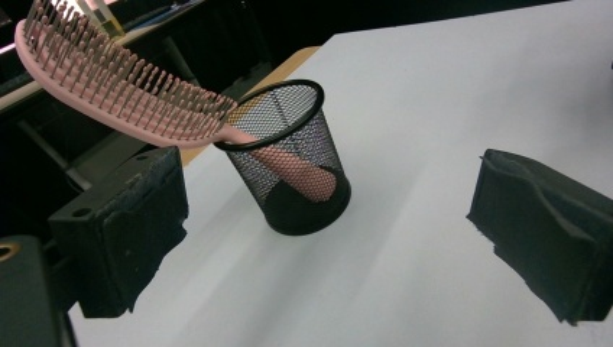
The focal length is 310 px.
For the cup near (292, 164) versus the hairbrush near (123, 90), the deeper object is the cup.
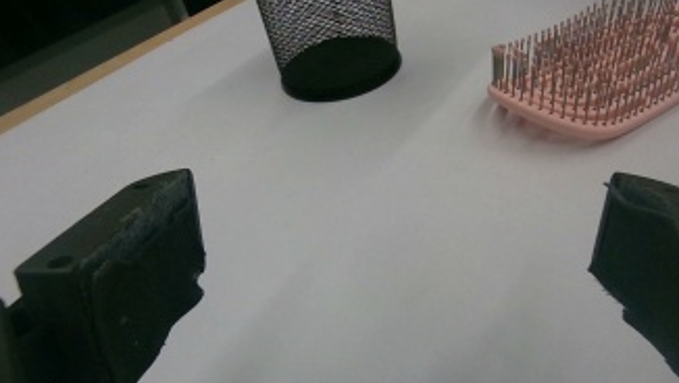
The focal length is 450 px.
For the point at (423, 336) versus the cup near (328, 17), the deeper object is the cup near (328, 17).
